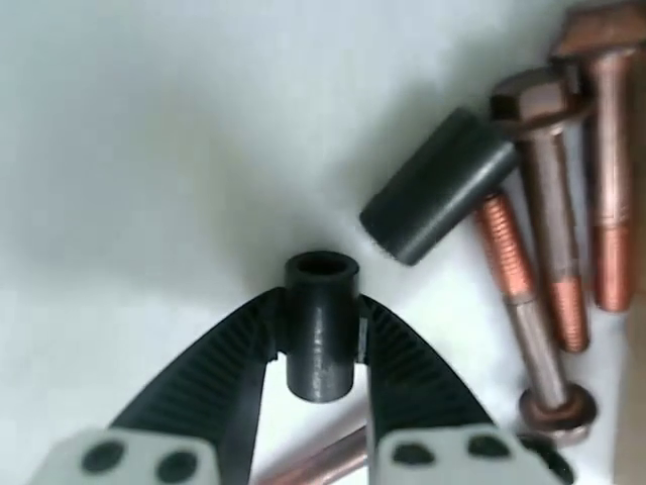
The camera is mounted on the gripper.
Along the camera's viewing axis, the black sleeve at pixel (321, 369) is 4.5 inches out.
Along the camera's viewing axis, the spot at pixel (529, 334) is 4.8 inches out.
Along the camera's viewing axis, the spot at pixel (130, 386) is 5.1 inches out.
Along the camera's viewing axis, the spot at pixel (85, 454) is 2.8 inches out.
